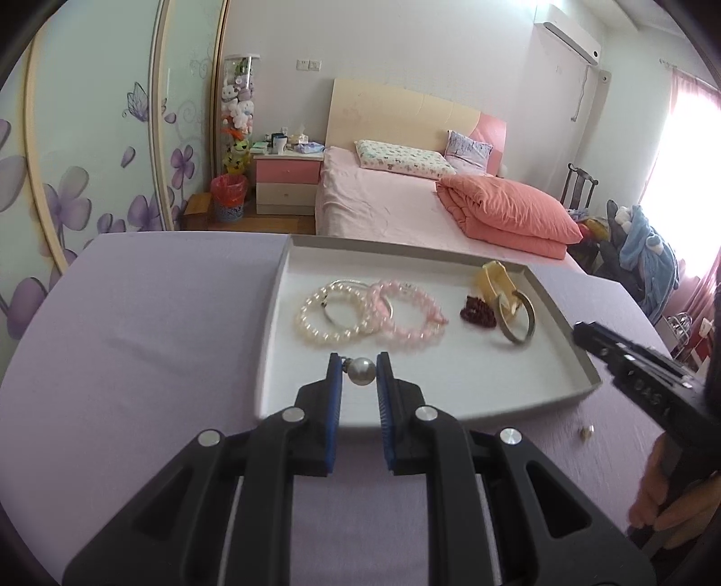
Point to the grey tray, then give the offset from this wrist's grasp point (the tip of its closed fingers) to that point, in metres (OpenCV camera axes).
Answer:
(581, 361), offset (0.251, 0.041, 0.100)

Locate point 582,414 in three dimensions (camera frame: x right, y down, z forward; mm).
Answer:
(241, 130, 205)

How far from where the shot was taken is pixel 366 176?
1484 mm

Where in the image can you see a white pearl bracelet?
[325, 318]

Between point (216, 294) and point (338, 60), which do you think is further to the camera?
point (338, 60)

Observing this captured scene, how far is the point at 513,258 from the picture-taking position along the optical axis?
1.091m

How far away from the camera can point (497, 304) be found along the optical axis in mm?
280

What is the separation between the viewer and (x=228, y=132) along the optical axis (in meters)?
1.531

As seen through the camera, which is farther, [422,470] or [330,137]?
[330,137]

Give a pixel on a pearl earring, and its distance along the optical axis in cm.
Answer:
[362, 371], 11.8 cm

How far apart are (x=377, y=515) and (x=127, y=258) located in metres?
0.390

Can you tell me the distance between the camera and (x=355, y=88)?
5.154 ft

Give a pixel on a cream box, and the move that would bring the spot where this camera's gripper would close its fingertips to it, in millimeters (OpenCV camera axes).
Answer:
(496, 282), offset (176, -50, 195)

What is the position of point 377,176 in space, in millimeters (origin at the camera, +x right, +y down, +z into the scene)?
(105, -688, 1515)

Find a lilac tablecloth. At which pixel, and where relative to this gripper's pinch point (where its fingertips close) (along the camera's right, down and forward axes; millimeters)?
[135, 316], offset (-223, -13, 79)

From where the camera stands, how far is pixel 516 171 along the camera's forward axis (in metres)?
2.169

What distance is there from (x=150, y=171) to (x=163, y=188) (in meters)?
0.137

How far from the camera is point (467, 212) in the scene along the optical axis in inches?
46.53

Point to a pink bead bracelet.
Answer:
(408, 316)

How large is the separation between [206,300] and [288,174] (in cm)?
167.7

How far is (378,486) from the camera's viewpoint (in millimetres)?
151

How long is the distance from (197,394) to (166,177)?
150.1 centimetres

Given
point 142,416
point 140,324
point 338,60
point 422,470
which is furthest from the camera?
point 338,60
